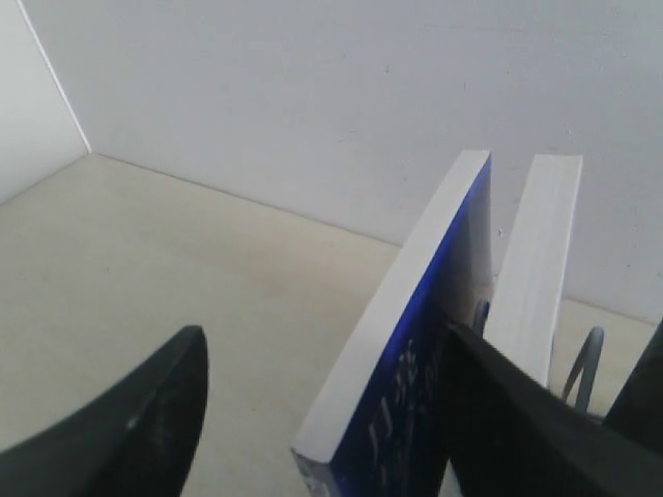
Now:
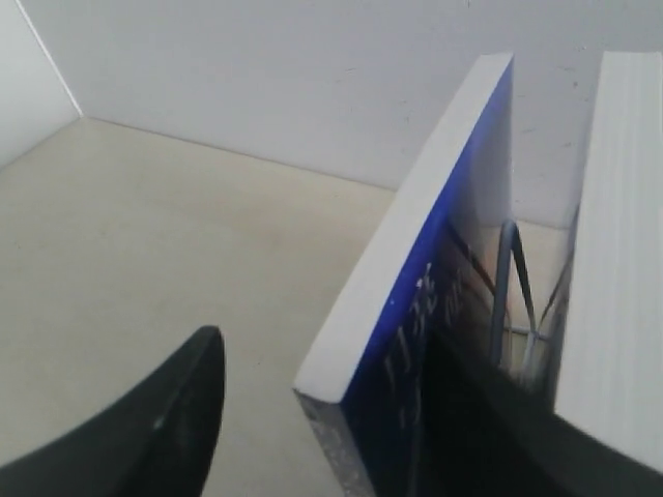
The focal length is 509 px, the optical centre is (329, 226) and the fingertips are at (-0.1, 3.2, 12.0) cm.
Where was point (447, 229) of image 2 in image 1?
[427, 306]
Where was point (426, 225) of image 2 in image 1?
[409, 305]
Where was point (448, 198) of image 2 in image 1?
[429, 279]
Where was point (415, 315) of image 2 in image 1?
[398, 386]
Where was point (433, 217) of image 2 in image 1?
[416, 298]
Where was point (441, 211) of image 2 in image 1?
[423, 292]
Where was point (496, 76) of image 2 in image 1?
[476, 170]
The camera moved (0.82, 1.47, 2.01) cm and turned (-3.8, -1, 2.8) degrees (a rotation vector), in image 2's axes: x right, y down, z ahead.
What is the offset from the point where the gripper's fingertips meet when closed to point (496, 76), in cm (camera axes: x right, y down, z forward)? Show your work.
In image 1: (476, 170)
Lens distortion: small
Corrected for the turn = (476, 170) rotated by (3.8, 1, -2.8) degrees = (483, 128)
Disparity in y = 128 - 76 = 52 px
Pixels from centre = 128 - 226 = -98 px
Depth = (focal length * move down - pixels from centre * move ahead) / disparity = (509 * 1.47 - (-98) * 2.01) / 52 = (748.23 - (-196.98)) / 52 = 945.21 / 52 = 18.2 cm
Right of the camera = (x - centre x) * depth / focal length = (496 - 329) * 18.2 / 509 = 6.0 cm
Down from the camera = (y - centre y) * depth / focal length = (76 - 226) * 18.2 / 509 = -5.4 cm
Offset = (right, down, depth) - fingertips = (6.0, -5.4, 18.2) - (-0.1, 3.2, 12.0) = (6.1, -8.6, 6.2) cm
Would the fingertips close on that exact spot? no
